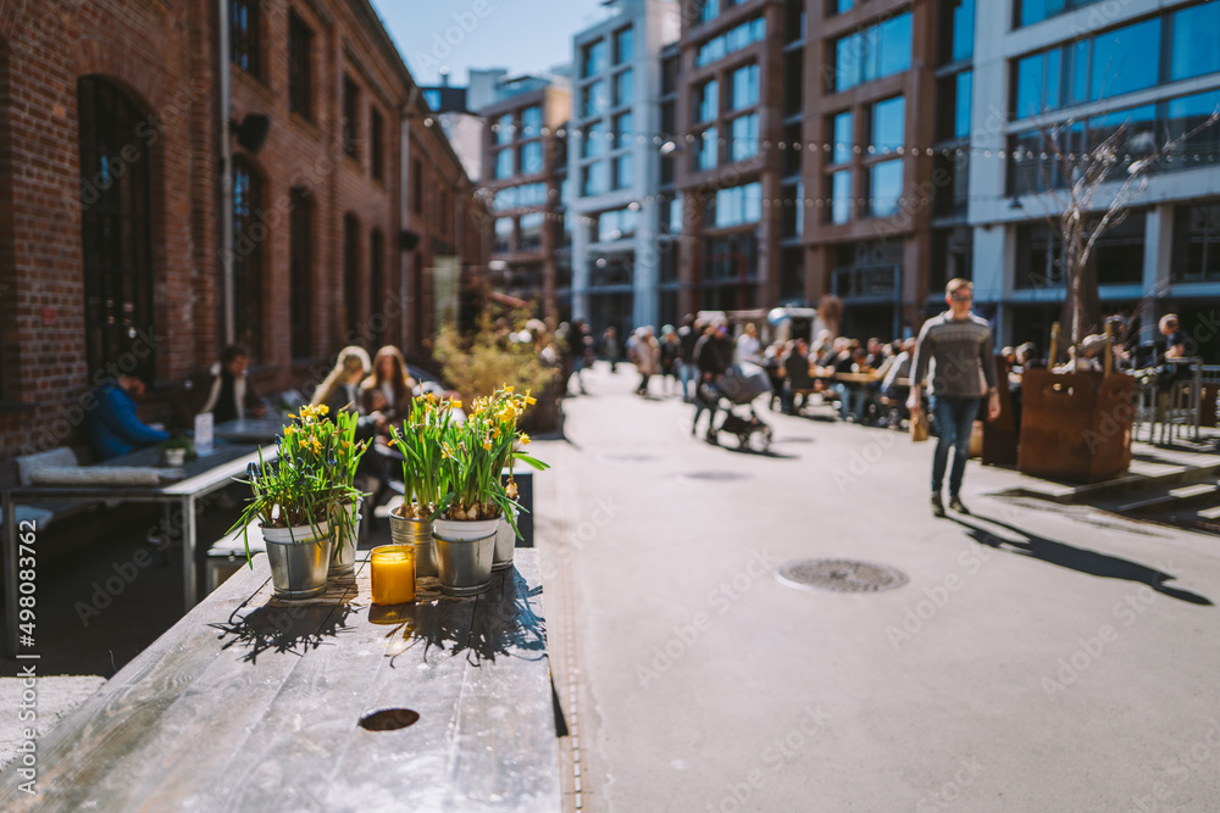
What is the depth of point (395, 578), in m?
2.58
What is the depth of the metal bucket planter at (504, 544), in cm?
292.2
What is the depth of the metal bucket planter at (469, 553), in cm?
261.7
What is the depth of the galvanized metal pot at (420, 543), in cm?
276.6
